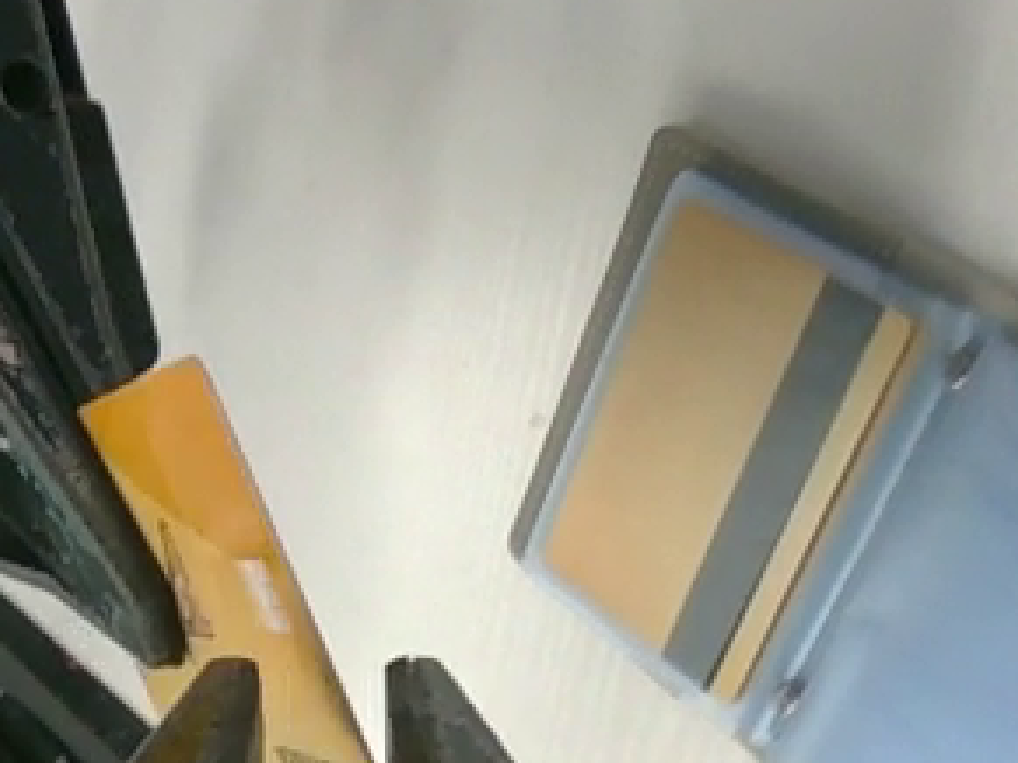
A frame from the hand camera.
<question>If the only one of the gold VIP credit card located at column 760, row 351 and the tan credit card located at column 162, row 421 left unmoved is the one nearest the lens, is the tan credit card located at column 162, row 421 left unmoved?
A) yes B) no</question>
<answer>A</answer>
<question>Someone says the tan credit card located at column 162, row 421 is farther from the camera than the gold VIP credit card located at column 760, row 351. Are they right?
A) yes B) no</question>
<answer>B</answer>
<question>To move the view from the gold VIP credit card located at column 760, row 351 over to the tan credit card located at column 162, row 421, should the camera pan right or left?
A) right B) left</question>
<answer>B</answer>
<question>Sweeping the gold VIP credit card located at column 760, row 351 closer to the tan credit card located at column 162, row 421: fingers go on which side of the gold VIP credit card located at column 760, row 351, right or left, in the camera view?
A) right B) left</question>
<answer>A</answer>
